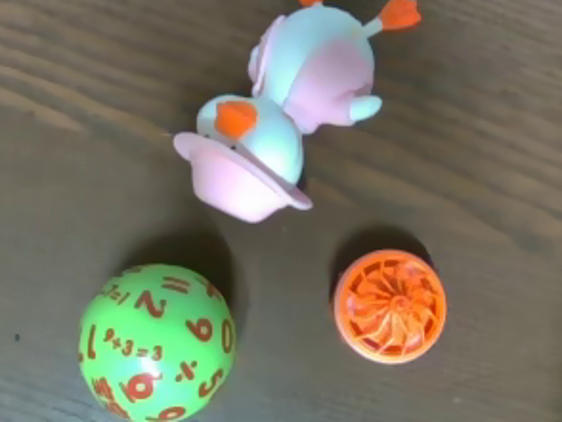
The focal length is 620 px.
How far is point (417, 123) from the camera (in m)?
0.318
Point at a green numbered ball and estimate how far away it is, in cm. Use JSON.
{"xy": [157, 346], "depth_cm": 23.1}
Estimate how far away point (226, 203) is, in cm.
27.5
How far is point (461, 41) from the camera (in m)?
0.325
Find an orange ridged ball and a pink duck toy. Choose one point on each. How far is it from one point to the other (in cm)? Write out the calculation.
Orange ridged ball: pixel (390, 302), depth ~ 27.9 cm
Pink duck toy: pixel (280, 113), depth ~ 26.6 cm
Gap in the image plane ~ 9.6 cm
Depth gap = 27.9 - 26.6 = 1.3 cm
Straight-line distance = sqrt(gap in the image plane**2 + depth gap**2) = sqrt(9.6**2 + 1.3**2) = 9.7 cm
